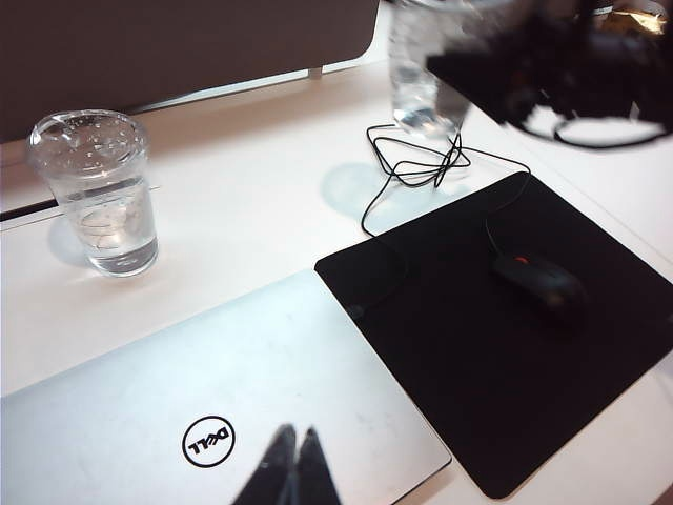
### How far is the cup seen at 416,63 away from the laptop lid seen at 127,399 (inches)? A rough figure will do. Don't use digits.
Fourteen inches.

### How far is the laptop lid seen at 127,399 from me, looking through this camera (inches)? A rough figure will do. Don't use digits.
Sixteen inches.

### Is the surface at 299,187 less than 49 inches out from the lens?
Yep.

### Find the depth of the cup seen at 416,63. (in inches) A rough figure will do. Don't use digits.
Fifteen inches.

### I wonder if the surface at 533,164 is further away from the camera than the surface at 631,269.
Yep.

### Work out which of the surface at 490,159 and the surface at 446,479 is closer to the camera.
The surface at 446,479.

